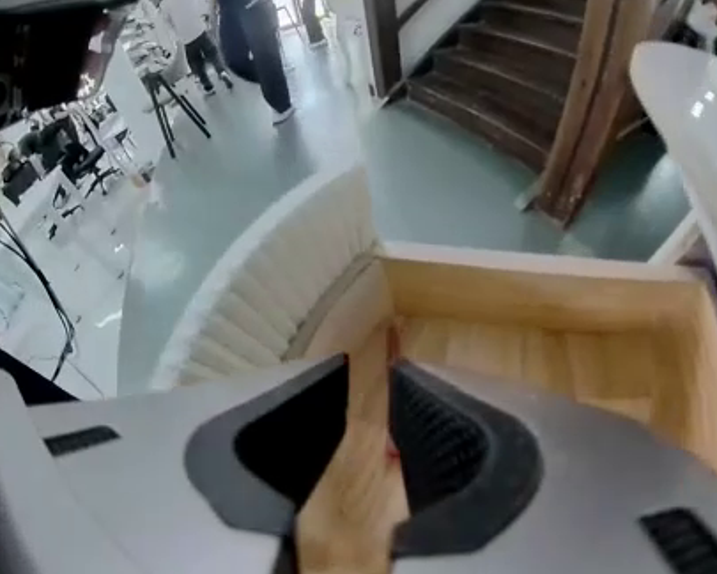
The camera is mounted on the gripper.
[request] Tell which is farther away: the spot at (x=448, y=66) or the spot at (x=200, y=404). Reply in plain English.
[reply] Of the spot at (x=448, y=66) and the spot at (x=200, y=404), the one farther from the camera is the spot at (x=448, y=66).
[request] I'm wondering how far the spot at (x=200, y=404) is from the spot at (x=255, y=142). No need to be exact. Reply in plain English.
[reply] As the crow flies, the spot at (x=255, y=142) to the spot at (x=200, y=404) is 2.0 m.
[request] Depth of the spot at (x=358, y=135) from the viewer? No need to be exact. Reply in plain English.
[reply] The depth of the spot at (x=358, y=135) is 1.4 m.
[request] From where this photo was taken, how far away is the spot at (x=482, y=29)? No need to be exact. Reply in plain English.
[reply] Along the camera's viewing axis, the spot at (x=482, y=29) is 1.1 m out.
[request] Can you tell if the spot at (x=222, y=394) is more than 0.05 m away from the camera? Return a boolean.
[reply] True
[request] How far do you reckon the spot at (x=222, y=394) is from the spot at (x=448, y=66)? No need to be exact. Reply in plain English.
[reply] The distance from the spot at (x=222, y=394) to the spot at (x=448, y=66) is 1.9 m.
[request] is the spot at (x=255, y=142) further away than 3.9 m from cam
Return a boolean.
[reply] False
